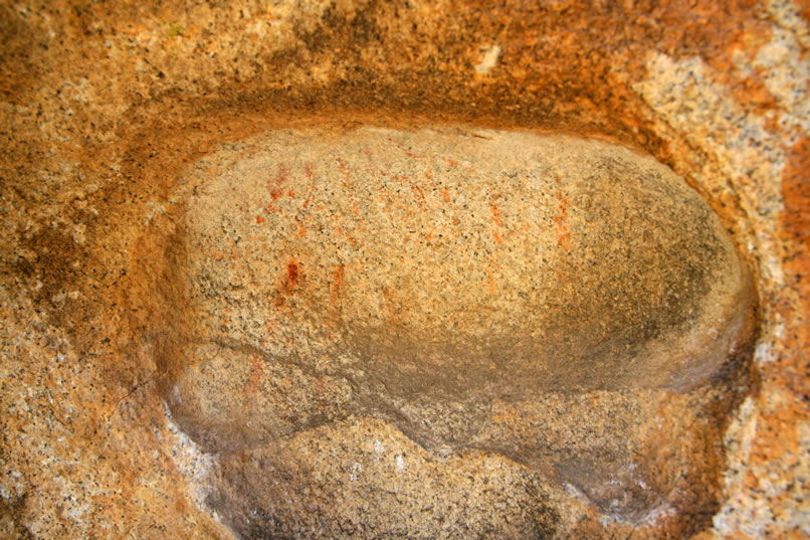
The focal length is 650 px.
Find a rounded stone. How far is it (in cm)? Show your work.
Location: (460, 264)
Edges: (179, 240), (750, 289)
Span in the image = sqrt((750 - 179)^2 + (289 - 240)^2) = 573 px
Physical span: about 78.0 cm
Distance from the camera = focal length * physical span / span in the image = 650 * 78.0 / 573 = 88.5 cm
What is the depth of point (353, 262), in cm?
89.4
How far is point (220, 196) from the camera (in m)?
0.886
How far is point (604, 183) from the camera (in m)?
0.844
